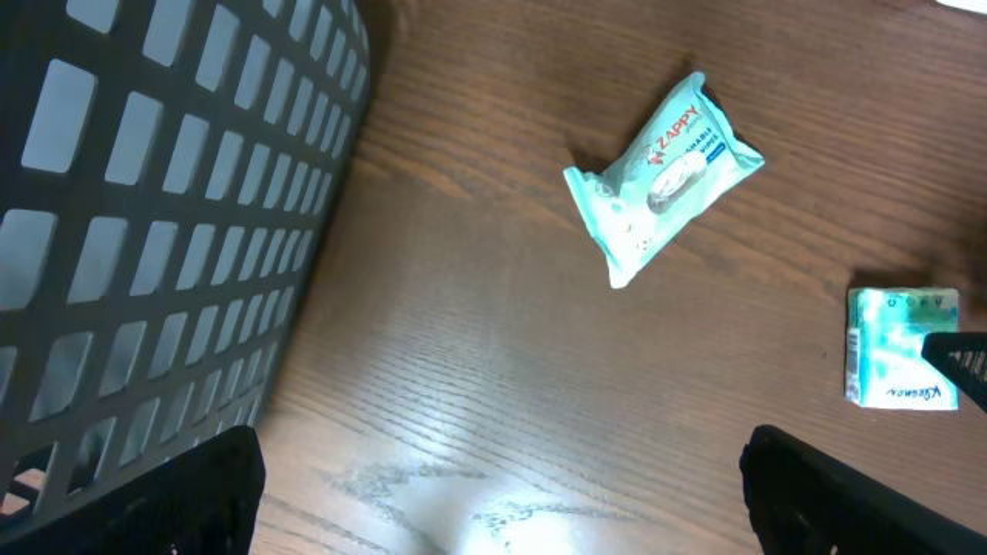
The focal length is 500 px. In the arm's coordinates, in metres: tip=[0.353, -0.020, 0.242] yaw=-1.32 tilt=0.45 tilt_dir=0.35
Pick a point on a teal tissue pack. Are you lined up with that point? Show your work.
Teal tissue pack: at (896, 315)
Where the gripper would land: (514, 325)
Error right in the image ≈ 0.235 m
Error up in the image ≈ 0.013 m
Image right, in the arm's axes = (cos(yaw), sin(yaw)) = (cos(-1.32), sin(-1.32)) = (0.248, -0.969)
Image up, in the arm's axes = (-sin(yaw), cos(yaw)) = (0.969, 0.248)
Move = error right · image right + error up · image up = 0.235 · (0.248, -0.969) + 0.013 · (0.969, 0.248) = (0.071, -0.224) m
Target = tip + move = (0.353, -0.020) + (0.071, -0.224) = (0.424, -0.244) m
Distance to move = √(0.071² + (-0.224)²) = 0.235 m
Lined up (within 0.02 m)? 0.235 ≥ 0.02, so no
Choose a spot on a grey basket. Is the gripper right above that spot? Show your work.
Grey basket: at (182, 102)
Where the gripper would land: (514, 325)
Error right in the image ≈ -0.103 m
Error up in the image ≈ 0.088 m
Image right, in the arm's axes = (cos(yaw), sin(yaw)) = (cos(-1.32), sin(-1.32)) = (0.248, -0.969)
Image up, in the arm's axes = (-sin(yaw), cos(yaw)) = (0.969, 0.248)
Move = error right · image right + error up · image up = -0.103 · (0.248, -0.969) + 0.088 · (0.969, 0.248) = (0.060, 0.122) m
Target = tip + move = (0.353, -0.020) + (0.060, 0.122) = (0.413, 0.102) m
Distance to move = √(0.060² + 0.122²) = 0.136 m
Lined up (within 0.02 m)? 0.136 ≥ 0.02, so no
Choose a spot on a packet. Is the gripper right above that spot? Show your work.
Packet: at (687, 161)
Where the gripper would land: (514, 325)
Error right in the image ≈ 0.102 m
Error up in the image ≈ 0.104 m
Image right, in the arm's axes = (cos(yaw), sin(yaw)) = (cos(-1.32), sin(-1.32)) = (0.248, -0.969)
Image up, in the arm's axes = (-sin(yaw), cos(yaw)) = (0.969, 0.248)
Move = error right · image right + error up · image up = 0.102 · (0.248, -0.969) + 0.104 · (0.969, 0.248) = (0.126, -0.073) m
Target = tip + move = (0.353, -0.020) + (0.126, -0.073) = (0.479, -0.093) m
Distance to move = √(0.126² + (-0.073)²) = 0.146 m
Lined up (within 0.02 m)? 0.146 ≥ 0.02, so no
